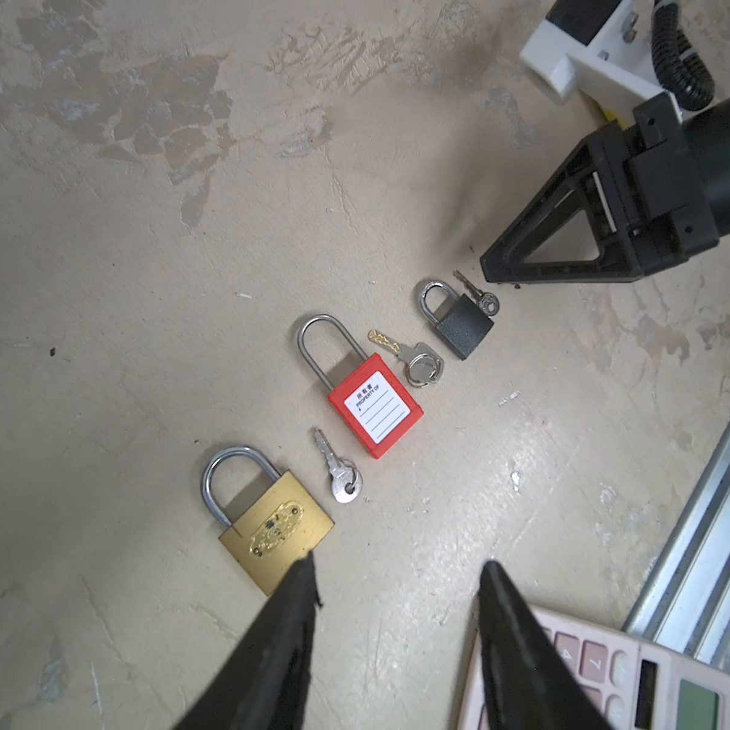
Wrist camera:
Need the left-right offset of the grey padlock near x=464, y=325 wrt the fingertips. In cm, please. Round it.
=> Around 5 centimetres to the right.
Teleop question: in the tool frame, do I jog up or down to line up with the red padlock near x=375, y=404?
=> Move down.
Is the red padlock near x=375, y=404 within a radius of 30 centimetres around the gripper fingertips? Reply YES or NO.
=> YES
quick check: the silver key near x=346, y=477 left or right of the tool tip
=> Left.
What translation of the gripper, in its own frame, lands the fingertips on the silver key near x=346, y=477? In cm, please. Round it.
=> It's 3 centimetres to the left, 8 centimetres down and 13 centimetres forward.
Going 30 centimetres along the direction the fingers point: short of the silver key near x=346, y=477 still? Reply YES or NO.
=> NO
